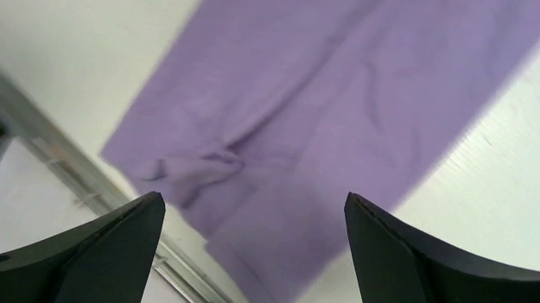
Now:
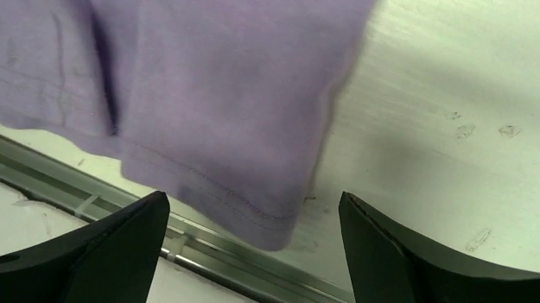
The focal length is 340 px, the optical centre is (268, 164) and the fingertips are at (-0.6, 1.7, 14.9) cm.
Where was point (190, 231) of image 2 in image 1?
[215, 302]
